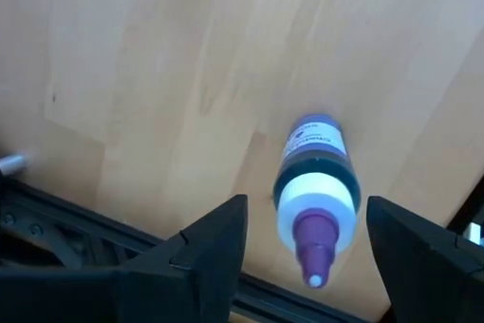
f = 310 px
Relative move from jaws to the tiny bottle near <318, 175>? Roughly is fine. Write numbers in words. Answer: Zero centimetres right, then one centimetre up, then zero centimetres forward
